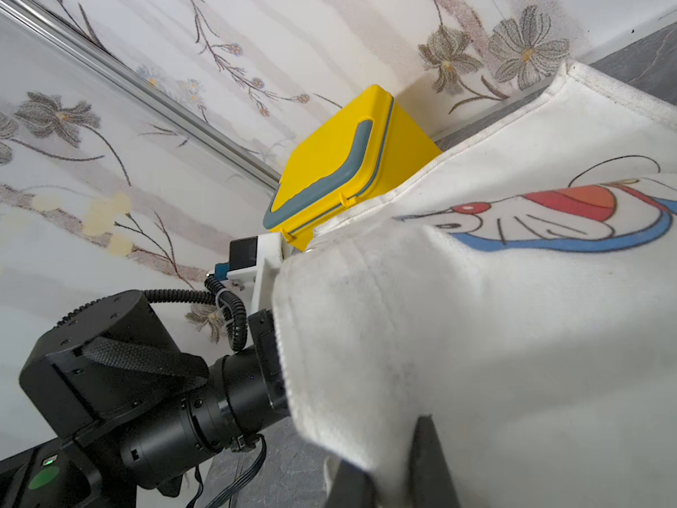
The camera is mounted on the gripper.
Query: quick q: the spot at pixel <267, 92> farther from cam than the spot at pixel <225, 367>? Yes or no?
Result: Yes
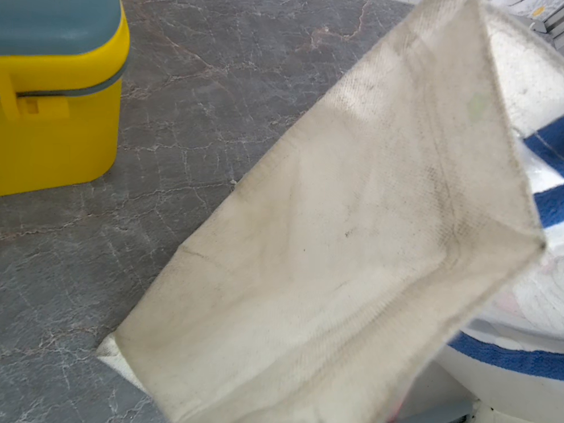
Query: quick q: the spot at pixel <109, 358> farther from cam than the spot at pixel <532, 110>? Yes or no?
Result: Yes
